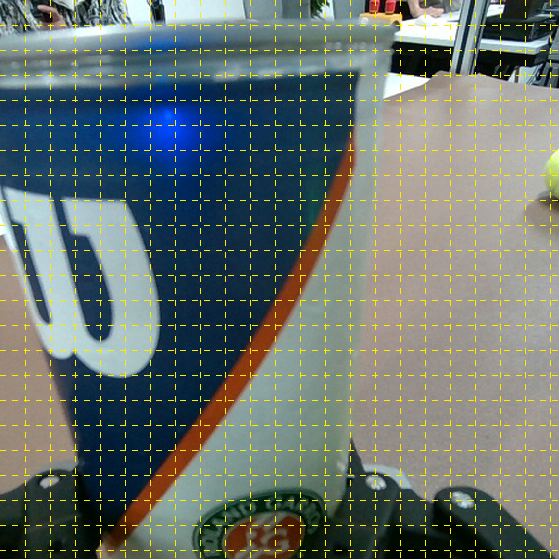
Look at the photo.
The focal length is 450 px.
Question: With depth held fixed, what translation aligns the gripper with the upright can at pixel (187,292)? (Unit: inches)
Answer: Left: 0.0in; up: 2.7in.

